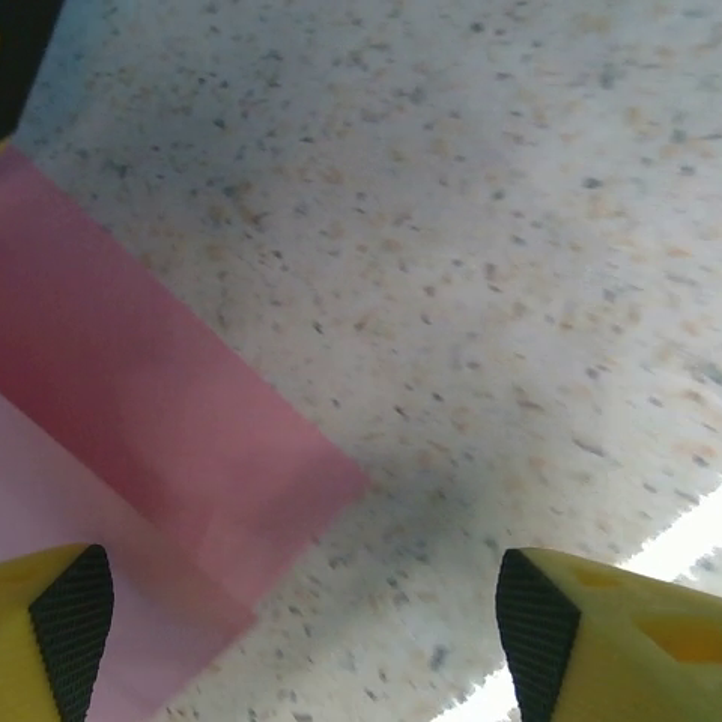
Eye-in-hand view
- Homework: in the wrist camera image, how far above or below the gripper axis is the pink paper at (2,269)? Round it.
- 3 centimetres up
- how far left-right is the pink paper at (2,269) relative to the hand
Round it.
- 8 centimetres left
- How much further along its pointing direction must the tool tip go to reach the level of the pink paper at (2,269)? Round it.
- 7 centimetres
